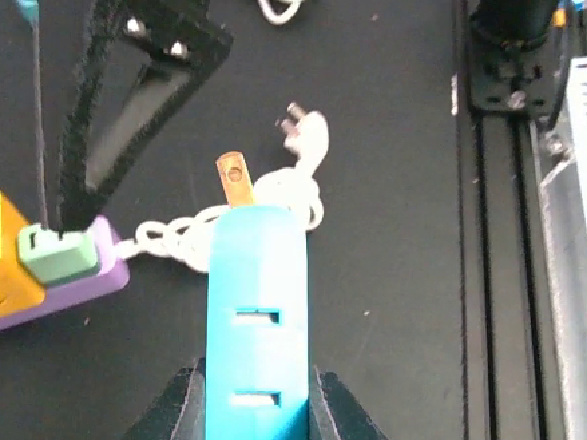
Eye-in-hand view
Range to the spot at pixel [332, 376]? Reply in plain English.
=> The spot at pixel [332, 376] is at a depth of 8.6 centimetres.
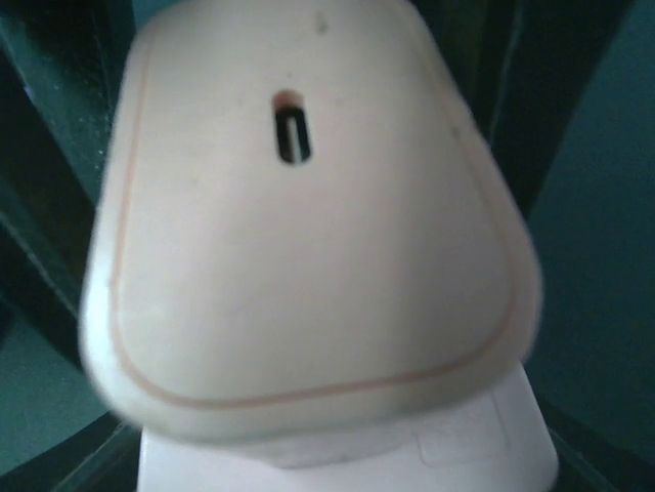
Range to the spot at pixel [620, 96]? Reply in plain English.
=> The spot at pixel [620, 96] is at a depth of 22.4 centimetres.
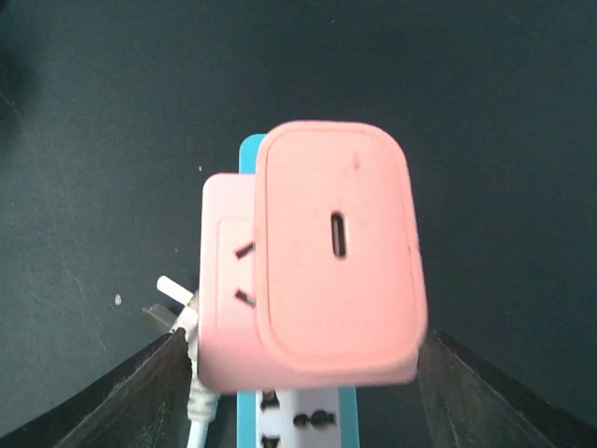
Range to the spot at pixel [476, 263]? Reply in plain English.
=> The spot at pixel [476, 263] is at a depth of 20.1 centimetres.
